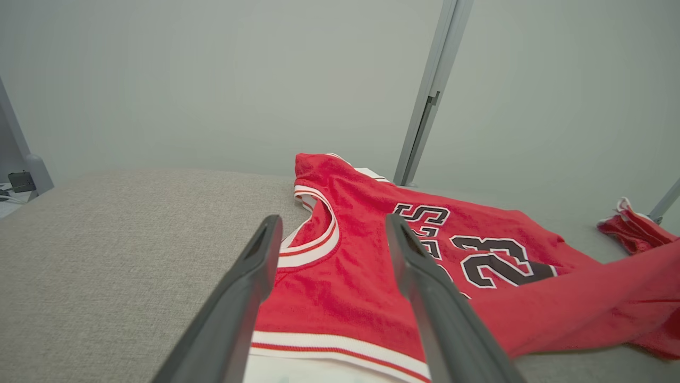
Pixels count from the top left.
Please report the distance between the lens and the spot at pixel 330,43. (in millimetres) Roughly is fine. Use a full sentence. The estimated depth of the spot at pixel 330,43 from the camera is 570 millimeters.
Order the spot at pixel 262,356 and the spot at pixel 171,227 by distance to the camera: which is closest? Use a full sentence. The nearer to the camera, of the spot at pixel 262,356 and the spot at pixel 171,227, is the spot at pixel 262,356.
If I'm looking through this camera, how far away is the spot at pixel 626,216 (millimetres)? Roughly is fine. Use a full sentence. Relative to the camera, the spot at pixel 626,216 sits at a depth of 373 millimeters.
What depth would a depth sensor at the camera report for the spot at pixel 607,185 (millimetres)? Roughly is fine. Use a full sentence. The spot at pixel 607,185 has a depth from the camera of 861 millimeters.
